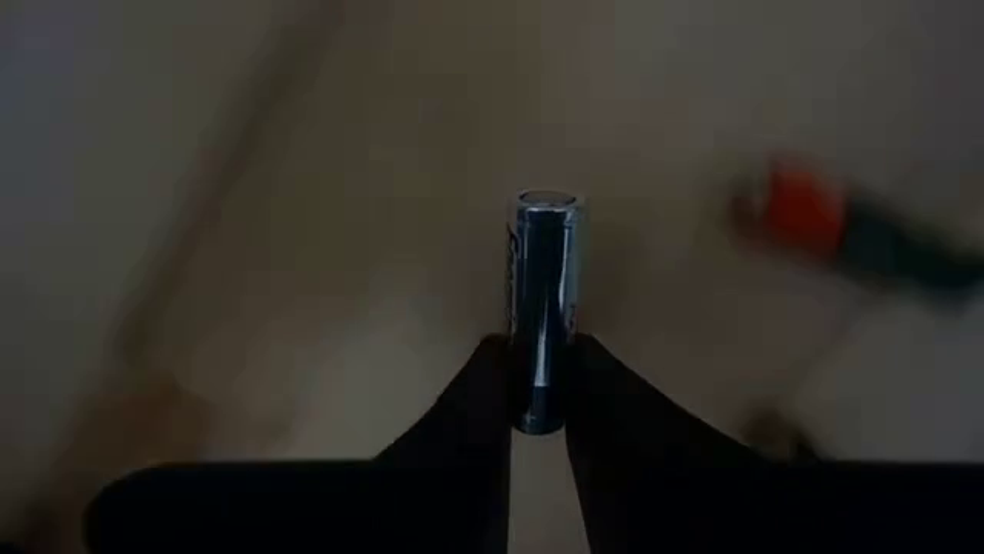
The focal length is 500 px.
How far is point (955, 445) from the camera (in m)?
0.13
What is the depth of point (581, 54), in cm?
9.8
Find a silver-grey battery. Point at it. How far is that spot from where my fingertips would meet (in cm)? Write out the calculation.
Where the fingertips would meet: at (541, 369), depth ~ 11.0 cm
Silver-grey battery: at (548, 210), depth ~ 8.2 cm
Forward = object depth - fingertip depth = 8.2 - 11.0 = -2.8 cm
Right of the fingertips ~ -0.1 cm
Down from the fingertips ~ -3.1 cm
Total distance = sqrt(forward**2 + right**2 + down**2) = sqrt((-2.8)**2 + (-0.1)**2 + (-3.1)**2) = 4.2 cm
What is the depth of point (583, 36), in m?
0.10
